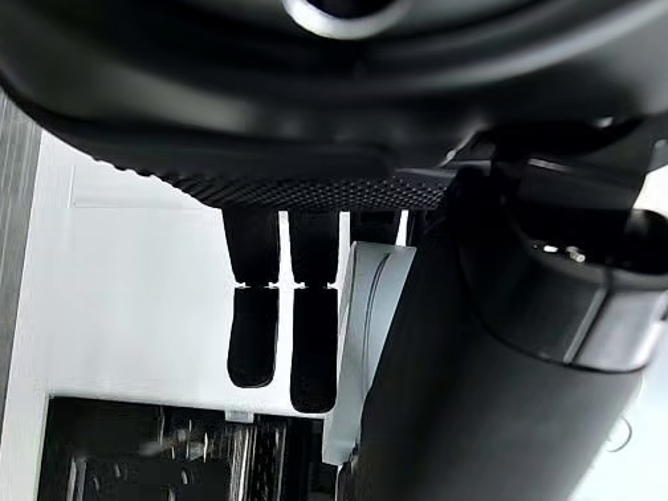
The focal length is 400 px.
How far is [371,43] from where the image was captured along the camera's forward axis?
0.048 meters

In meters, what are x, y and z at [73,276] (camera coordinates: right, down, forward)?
(-0.576, 0.059, 0.904)

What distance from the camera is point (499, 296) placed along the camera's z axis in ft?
0.181

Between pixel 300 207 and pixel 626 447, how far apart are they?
0.368 feet

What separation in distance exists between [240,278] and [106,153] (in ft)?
0.279

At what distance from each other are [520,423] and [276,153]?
0.056 m

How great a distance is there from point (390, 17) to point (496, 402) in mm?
55

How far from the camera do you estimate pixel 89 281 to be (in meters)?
0.904

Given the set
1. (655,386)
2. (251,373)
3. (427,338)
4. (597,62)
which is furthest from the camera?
(251,373)

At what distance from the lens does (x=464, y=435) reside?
0.215 feet

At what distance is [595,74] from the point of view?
0.046 metres

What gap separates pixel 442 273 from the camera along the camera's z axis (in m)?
0.065

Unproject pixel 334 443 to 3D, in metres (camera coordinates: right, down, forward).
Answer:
(0.000, 0.059, 0.118)

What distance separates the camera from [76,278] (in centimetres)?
90.4

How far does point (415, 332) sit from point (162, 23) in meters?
0.057

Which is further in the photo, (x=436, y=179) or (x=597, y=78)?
(x=436, y=179)

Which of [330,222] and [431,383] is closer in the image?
[431,383]

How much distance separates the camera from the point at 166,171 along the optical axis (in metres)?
0.069

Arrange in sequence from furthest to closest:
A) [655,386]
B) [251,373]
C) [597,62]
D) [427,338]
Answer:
[251,373] > [655,386] > [427,338] > [597,62]

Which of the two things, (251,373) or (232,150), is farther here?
(251,373)

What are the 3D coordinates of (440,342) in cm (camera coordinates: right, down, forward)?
(1.8, 1.5, 6.5)

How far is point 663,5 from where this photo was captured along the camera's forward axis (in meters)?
0.041

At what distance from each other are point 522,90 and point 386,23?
0.018 meters
